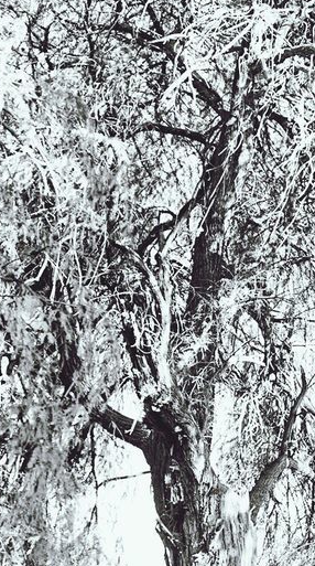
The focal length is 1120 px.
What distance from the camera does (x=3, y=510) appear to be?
22.8 feet

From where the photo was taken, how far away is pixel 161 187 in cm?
742

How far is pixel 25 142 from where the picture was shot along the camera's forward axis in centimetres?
573

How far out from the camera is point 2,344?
649cm

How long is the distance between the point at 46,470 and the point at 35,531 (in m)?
0.41

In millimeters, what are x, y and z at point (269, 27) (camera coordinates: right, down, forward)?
(580, -1304, 5975)

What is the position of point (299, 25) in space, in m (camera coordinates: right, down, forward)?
(0.81, -1.45, 6.62)

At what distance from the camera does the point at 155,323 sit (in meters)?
6.57

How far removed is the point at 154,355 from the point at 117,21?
1.96m

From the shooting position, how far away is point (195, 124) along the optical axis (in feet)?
24.5

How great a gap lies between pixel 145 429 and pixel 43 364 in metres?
0.74

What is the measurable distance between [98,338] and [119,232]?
0.67m

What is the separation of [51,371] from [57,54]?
1848 mm

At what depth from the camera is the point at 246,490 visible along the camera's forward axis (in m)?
7.09

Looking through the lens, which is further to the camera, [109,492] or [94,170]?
[109,492]

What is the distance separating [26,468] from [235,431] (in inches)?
53.6

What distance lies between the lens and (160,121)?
6.97m

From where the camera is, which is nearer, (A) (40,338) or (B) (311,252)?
(A) (40,338)

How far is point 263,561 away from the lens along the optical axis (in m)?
7.27

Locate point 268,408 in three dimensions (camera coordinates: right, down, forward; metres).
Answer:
(0.75, 0.84, 7.50)
